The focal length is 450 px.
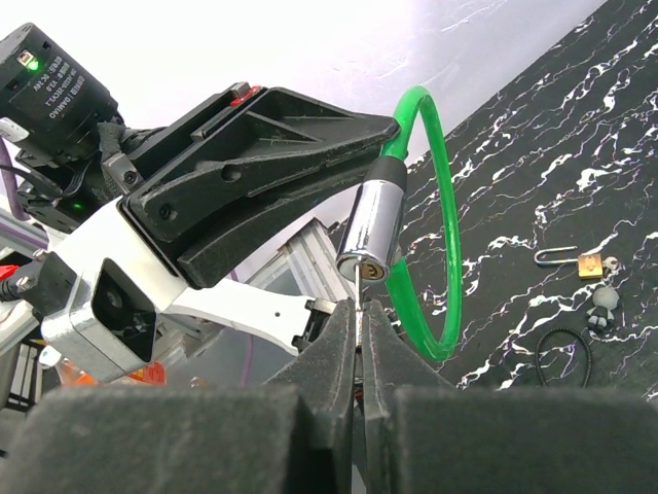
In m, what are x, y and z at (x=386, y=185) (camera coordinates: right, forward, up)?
(0.024, 0.182, 0.025)

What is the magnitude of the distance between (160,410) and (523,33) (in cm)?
88.5

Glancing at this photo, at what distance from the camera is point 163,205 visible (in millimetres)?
203

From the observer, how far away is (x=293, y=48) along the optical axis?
0.65m

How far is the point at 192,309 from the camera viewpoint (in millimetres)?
539

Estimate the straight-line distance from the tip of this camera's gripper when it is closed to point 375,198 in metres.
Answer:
0.05

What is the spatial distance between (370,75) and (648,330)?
1.740ft

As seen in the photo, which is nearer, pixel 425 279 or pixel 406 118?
pixel 406 118

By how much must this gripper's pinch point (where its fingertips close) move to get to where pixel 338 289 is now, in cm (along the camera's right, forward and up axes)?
(0.7, 58.9, -5.0)

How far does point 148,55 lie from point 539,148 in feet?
1.86

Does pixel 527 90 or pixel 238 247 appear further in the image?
pixel 527 90

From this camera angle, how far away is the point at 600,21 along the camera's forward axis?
712 mm

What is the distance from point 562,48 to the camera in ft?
2.39

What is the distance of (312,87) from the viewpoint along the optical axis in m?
0.70

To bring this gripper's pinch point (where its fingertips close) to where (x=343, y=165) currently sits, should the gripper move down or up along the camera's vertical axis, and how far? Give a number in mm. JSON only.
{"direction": "up", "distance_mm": 60}

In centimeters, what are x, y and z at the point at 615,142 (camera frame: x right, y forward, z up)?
(39.7, 58.5, 14.5)

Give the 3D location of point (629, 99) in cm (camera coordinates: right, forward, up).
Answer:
(43.4, 60.6, 21.3)

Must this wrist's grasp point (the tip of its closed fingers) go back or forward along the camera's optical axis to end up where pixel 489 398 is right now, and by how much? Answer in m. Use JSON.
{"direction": "back", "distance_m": 0.116}

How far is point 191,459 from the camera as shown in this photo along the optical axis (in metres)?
0.03

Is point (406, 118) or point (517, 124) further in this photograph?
point (517, 124)

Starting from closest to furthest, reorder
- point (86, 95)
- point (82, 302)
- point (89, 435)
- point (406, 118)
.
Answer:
point (89, 435)
point (82, 302)
point (406, 118)
point (86, 95)

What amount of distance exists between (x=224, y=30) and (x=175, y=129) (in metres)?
0.45

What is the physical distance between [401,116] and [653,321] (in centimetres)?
41.6

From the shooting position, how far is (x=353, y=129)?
0.699 ft

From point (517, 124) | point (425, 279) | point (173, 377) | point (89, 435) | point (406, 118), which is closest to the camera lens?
point (89, 435)

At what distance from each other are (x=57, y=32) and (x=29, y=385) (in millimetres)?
2585

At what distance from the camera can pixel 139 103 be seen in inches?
25.10
